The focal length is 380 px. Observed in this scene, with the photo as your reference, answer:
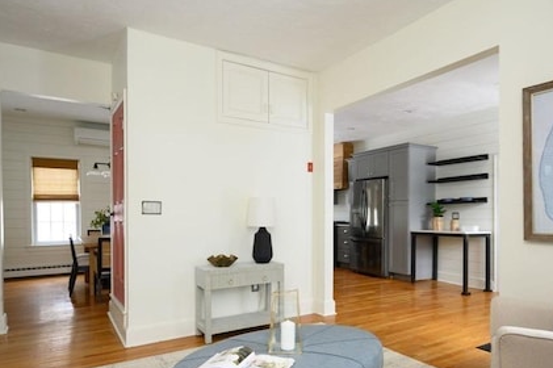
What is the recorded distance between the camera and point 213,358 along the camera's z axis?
170 centimetres

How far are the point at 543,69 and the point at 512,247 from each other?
112cm

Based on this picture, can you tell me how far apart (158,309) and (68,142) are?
509 cm

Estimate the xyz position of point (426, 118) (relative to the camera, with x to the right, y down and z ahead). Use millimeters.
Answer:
(2481, -1056, 6214)

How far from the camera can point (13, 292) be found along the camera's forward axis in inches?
221

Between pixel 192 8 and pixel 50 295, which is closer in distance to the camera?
pixel 192 8

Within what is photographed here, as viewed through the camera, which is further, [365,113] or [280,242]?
[365,113]

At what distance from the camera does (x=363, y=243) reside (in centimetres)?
697

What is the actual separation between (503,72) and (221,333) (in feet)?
10.2

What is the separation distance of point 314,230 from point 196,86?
6.58 ft

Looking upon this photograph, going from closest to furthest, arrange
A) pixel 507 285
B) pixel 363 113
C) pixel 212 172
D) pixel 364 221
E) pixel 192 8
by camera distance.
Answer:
pixel 507 285 → pixel 192 8 → pixel 212 172 → pixel 363 113 → pixel 364 221

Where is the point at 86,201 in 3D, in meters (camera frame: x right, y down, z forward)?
(-3.63, 0.36, 7.34)

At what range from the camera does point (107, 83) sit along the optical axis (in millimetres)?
4294

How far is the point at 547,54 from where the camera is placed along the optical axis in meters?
2.29

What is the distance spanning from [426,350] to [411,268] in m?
3.21

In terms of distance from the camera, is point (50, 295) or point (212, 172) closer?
point (212, 172)

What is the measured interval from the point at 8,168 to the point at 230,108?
16.6 ft

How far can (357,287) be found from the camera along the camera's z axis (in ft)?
18.6

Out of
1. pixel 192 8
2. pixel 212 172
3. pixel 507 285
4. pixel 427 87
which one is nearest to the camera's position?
pixel 507 285

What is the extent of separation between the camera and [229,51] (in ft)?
12.9

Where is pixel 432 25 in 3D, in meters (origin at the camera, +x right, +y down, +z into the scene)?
(1.26, -1.25, 3.07)

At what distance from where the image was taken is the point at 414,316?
3959 millimetres

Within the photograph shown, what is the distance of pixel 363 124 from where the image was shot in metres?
6.45
